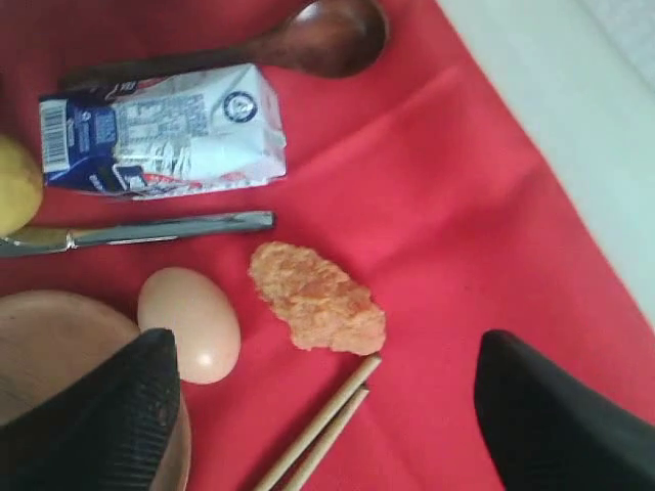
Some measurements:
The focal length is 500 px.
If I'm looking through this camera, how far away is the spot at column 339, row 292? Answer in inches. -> Approximately 9.3 in.
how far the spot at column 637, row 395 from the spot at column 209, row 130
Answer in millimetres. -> Approximately 221 mm.
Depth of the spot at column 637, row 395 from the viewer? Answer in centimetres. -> Approximately 22.7 cm.
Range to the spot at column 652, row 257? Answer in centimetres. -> Approximately 23.7 cm.
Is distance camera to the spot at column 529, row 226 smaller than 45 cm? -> Yes.
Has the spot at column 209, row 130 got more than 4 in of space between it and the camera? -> Yes.
